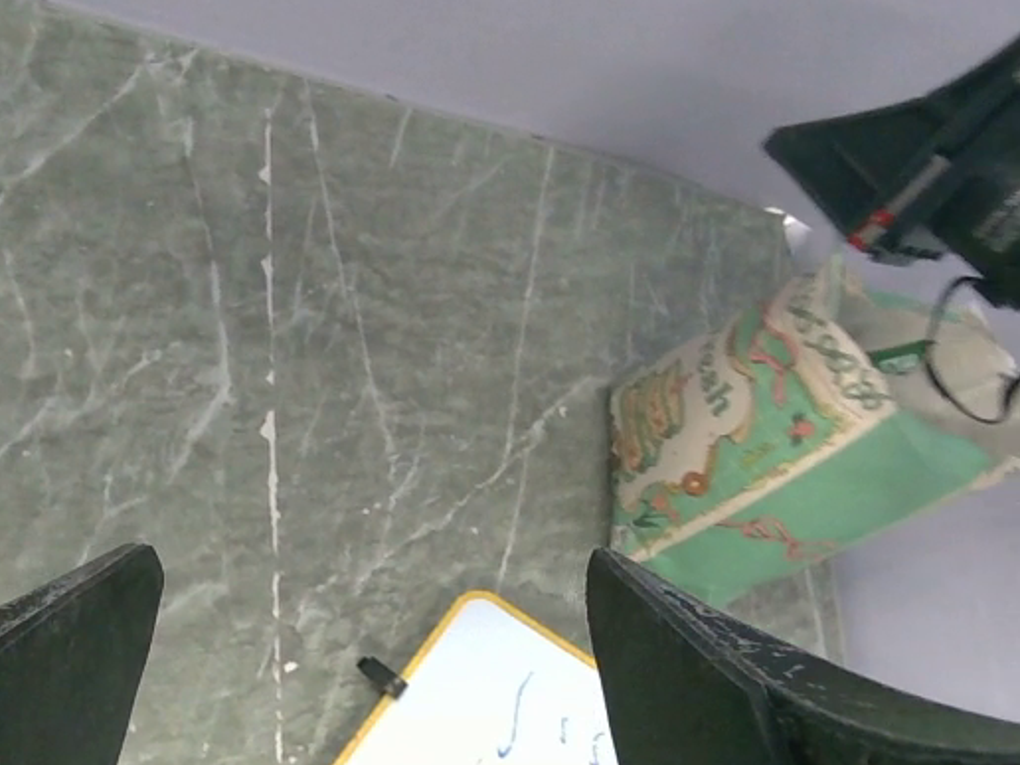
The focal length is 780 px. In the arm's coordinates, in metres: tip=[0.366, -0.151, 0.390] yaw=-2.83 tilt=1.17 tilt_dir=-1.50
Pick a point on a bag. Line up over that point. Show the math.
Bag: at (769, 447)
Going straight down, the gripper lands at: (117, 627)
Gap right in the picture ≈ 0.373 m
Gap up in the picture ≈ 0.117 m
Picture right, in the arm's axes = (cos(yaw), sin(yaw)) = (cos(-2.83), sin(-2.83)) = (-0.952, -0.307)
Picture up, in the arm's axes = (-sin(yaw), cos(yaw)) = (0.307, -0.952)
Move = gap right * picture right + gap up * picture up = 0.373 * (-0.952, -0.307) + 0.117 * (0.307, -0.952) = (-0.319, -0.226) m
Target = tip + move = (0.366, -0.151) + (-0.319, -0.226) = (0.047, -0.377) m
Length of the move = sqrt((-0.319)^2 + (-0.226)^2) = 0.391 m
Lined up to begin with (within 0.02 m)? 0.391 >= 0.02, so no
